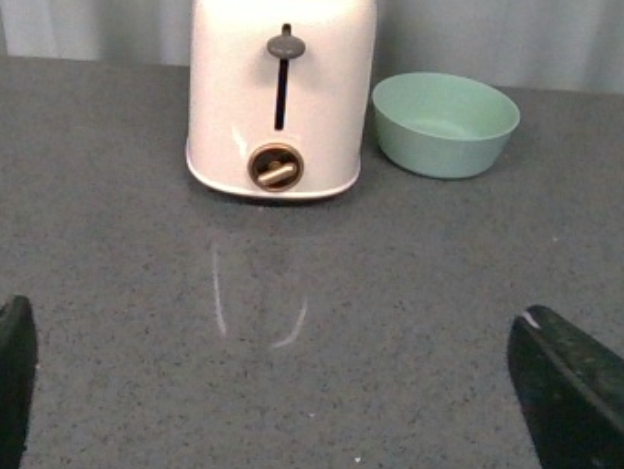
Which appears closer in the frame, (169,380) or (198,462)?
(198,462)

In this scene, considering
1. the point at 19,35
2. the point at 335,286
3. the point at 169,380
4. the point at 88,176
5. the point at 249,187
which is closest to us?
the point at 169,380

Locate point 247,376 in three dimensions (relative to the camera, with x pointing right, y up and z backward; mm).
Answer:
(-37, -80, -423)

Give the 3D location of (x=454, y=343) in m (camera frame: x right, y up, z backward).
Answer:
(0.084, -0.065, -0.464)

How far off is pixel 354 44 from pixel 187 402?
0.824 feet

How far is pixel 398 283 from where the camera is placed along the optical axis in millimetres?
506

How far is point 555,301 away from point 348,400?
6.78 inches

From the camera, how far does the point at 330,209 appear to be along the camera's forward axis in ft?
1.862

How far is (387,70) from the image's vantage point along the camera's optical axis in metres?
0.783

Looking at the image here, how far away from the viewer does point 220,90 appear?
1.624 ft

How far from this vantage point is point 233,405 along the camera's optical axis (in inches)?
15.91

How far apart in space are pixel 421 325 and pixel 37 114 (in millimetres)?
404

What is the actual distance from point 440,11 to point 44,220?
0.442 metres

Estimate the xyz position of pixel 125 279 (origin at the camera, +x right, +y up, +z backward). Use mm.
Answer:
(-124, -30, -478)

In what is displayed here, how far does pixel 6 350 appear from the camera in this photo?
0.277ft

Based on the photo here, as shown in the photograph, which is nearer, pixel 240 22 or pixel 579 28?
pixel 240 22

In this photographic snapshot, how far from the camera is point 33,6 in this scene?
2.308ft

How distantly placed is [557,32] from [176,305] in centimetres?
51.5

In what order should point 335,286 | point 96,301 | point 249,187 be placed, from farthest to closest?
point 249,187 > point 335,286 > point 96,301

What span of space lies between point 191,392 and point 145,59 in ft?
1.548

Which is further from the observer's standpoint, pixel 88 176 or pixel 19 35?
pixel 19 35

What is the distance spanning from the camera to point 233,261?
50.5 centimetres

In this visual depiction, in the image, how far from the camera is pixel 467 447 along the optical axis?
40.1 cm
